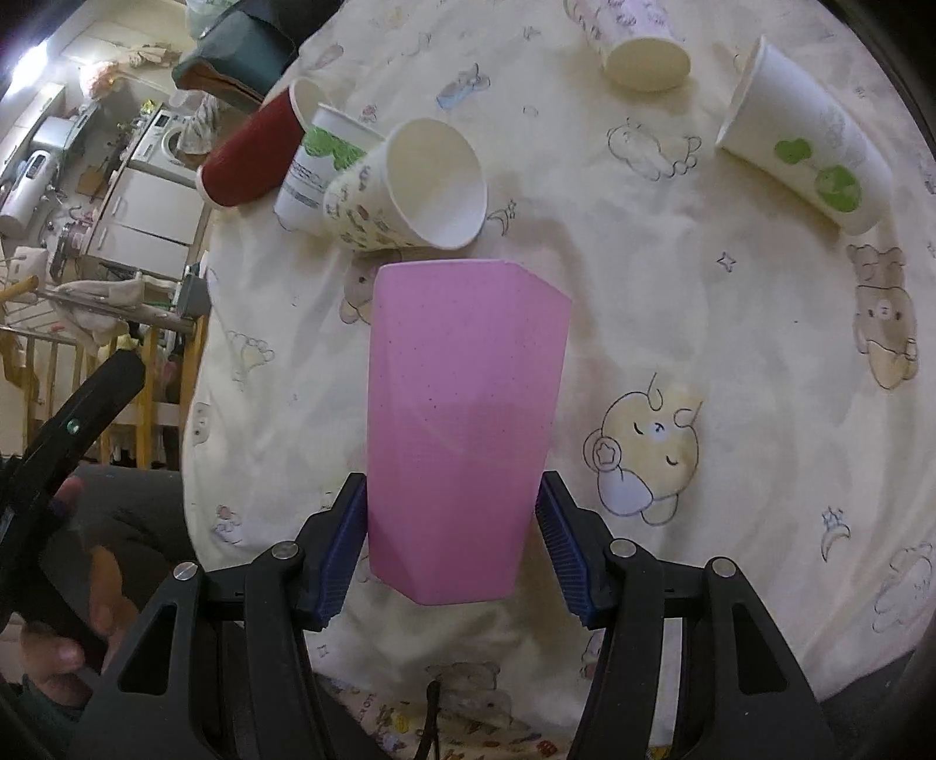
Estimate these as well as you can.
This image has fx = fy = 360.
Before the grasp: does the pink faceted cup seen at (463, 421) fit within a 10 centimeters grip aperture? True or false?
true
